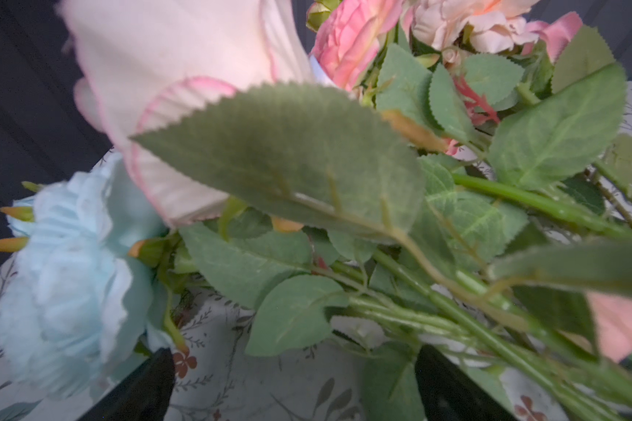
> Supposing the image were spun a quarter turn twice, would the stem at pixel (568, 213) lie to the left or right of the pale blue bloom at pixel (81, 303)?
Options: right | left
left
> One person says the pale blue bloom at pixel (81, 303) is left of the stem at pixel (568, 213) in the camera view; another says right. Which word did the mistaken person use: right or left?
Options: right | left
right
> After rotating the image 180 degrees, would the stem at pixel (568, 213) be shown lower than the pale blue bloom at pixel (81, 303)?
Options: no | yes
yes
